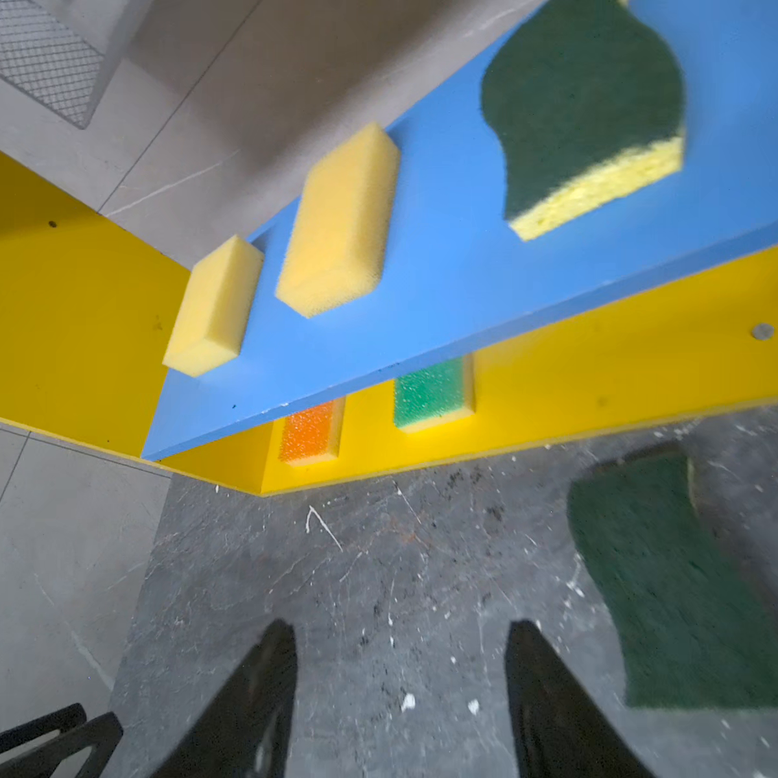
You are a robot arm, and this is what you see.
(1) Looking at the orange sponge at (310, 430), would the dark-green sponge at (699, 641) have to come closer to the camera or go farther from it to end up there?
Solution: farther
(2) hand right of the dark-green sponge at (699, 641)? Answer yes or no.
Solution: no
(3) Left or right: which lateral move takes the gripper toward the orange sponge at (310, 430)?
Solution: left
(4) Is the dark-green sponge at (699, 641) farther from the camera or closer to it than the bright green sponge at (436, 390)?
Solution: closer
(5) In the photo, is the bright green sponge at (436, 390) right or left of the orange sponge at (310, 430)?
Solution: right
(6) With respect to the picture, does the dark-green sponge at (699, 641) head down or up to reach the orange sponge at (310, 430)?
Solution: up
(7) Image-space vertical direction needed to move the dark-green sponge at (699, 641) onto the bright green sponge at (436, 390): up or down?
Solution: up
